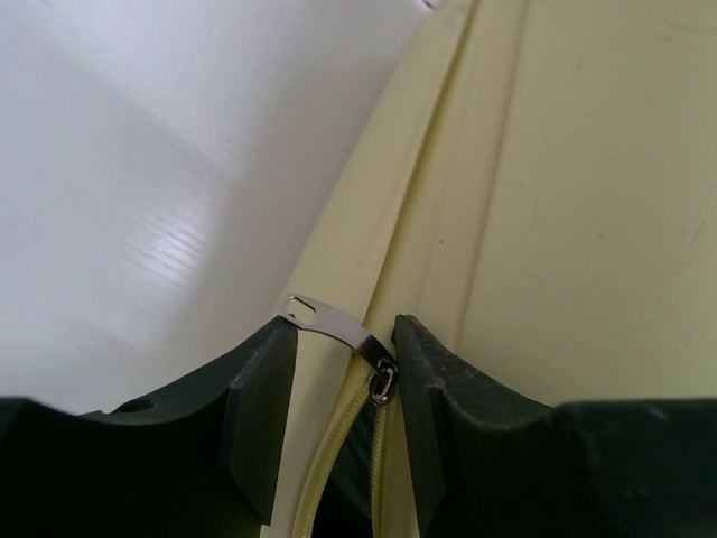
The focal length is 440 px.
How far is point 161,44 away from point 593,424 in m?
0.260

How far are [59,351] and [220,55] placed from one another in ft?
0.568

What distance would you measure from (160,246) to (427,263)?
0.465ft

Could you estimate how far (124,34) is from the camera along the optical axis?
212 mm

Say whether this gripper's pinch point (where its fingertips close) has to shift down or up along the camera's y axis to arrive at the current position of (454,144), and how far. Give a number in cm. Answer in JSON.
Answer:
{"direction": "up", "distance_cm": 6.2}

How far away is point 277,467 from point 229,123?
19.3 cm

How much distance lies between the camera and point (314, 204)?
276 millimetres

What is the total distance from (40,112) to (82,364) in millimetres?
111

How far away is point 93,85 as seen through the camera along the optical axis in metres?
0.201

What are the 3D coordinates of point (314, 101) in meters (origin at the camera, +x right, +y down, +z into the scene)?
(-0.031, -0.113, 0.283)

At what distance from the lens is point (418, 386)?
3.69 inches

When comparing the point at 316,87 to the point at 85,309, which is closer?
the point at 85,309

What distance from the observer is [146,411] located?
2.72 inches

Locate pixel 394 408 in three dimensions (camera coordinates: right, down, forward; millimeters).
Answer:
(10, 39, 127)

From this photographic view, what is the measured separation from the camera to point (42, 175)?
18.6cm

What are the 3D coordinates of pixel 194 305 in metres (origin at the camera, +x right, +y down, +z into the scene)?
(-0.085, 0.015, 0.223)

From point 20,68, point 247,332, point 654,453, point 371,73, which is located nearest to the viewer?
point 654,453

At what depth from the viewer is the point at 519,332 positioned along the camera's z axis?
0.416 feet

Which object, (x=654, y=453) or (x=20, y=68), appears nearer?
(x=654, y=453)

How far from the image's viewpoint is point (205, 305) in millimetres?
227

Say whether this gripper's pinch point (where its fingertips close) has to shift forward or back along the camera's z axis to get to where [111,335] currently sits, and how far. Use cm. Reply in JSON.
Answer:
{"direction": "forward", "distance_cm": 4.9}

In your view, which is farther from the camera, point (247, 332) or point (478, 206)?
point (247, 332)

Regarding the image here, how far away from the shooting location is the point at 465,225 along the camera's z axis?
142 mm

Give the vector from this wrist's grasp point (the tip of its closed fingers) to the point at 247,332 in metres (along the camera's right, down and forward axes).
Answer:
(-0.057, 0.015, 0.091)

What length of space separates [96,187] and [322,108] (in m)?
0.147

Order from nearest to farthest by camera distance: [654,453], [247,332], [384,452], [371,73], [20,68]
[654,453] < [384,452] < [20,68] < [247,332] < [371,73]

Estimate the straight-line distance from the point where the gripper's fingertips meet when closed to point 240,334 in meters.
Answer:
0.107
